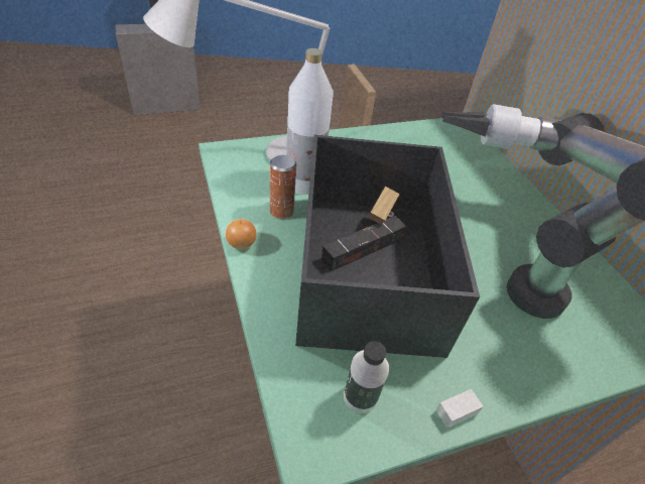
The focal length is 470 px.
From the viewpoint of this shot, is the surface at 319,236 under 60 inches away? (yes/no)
Yes.

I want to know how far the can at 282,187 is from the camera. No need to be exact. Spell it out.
Thirty-seven inches.

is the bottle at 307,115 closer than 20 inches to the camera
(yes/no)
No.

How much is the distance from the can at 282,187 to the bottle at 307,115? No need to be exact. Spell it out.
Six inches.

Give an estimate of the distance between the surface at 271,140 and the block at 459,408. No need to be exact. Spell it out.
Thirty-one inches.

